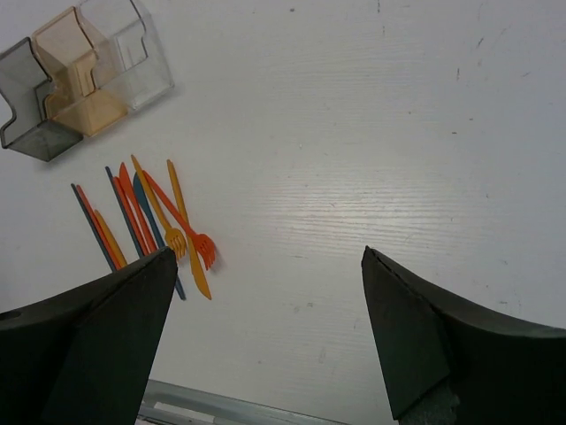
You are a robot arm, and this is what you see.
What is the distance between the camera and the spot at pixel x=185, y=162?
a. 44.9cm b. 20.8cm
a.
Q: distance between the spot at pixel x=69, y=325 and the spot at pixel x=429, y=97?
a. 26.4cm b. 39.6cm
b.
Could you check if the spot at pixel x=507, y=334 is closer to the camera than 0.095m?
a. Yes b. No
a.
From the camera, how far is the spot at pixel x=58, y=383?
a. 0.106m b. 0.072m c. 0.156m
b.
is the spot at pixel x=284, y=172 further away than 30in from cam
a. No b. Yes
a.
